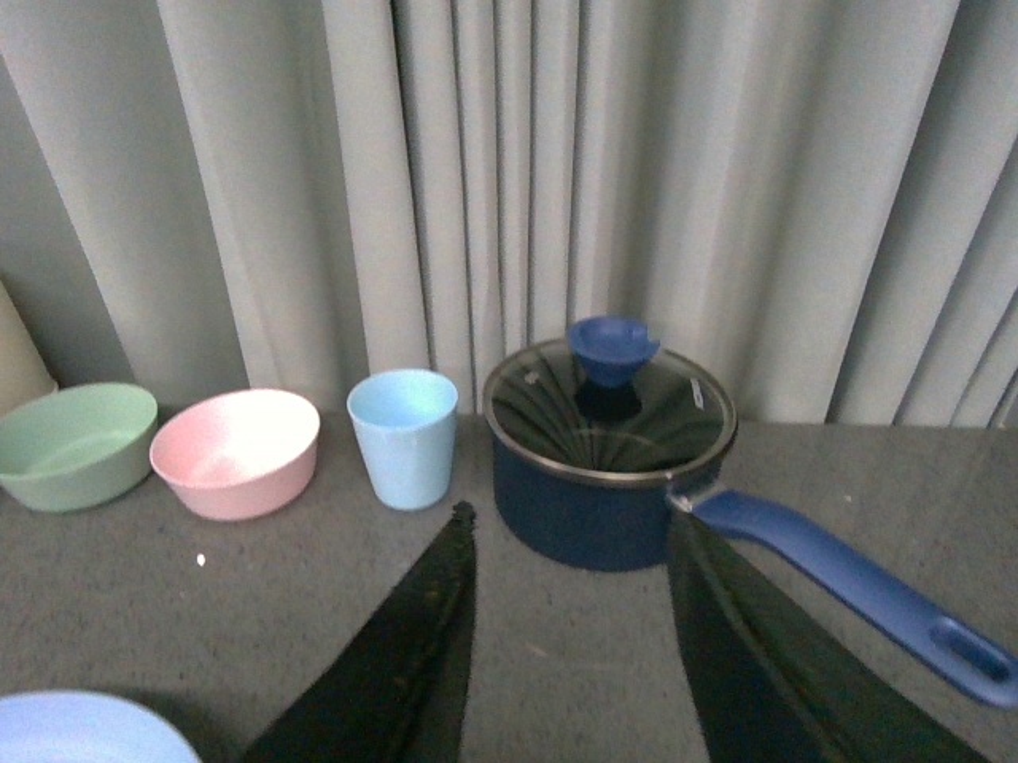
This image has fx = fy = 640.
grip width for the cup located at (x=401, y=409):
6.7 centimeters
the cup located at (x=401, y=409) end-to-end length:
10.7 centimeters
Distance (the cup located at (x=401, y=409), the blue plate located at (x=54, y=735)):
28.0 centimeters
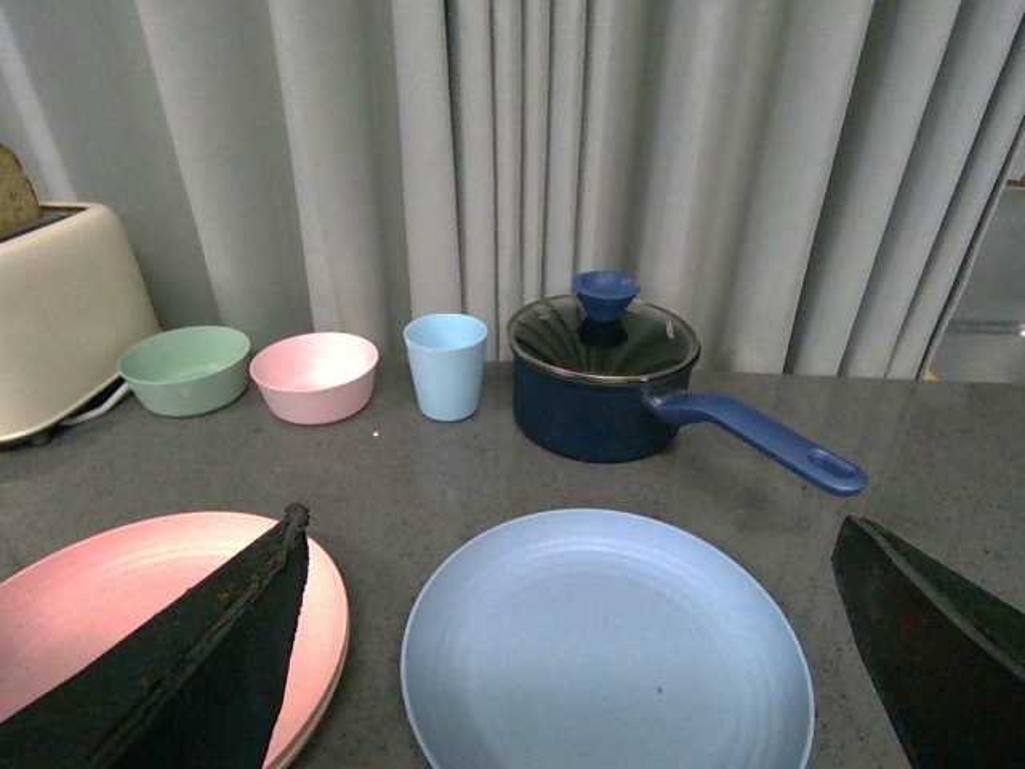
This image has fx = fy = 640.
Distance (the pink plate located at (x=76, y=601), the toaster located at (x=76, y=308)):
30.9 centimeters
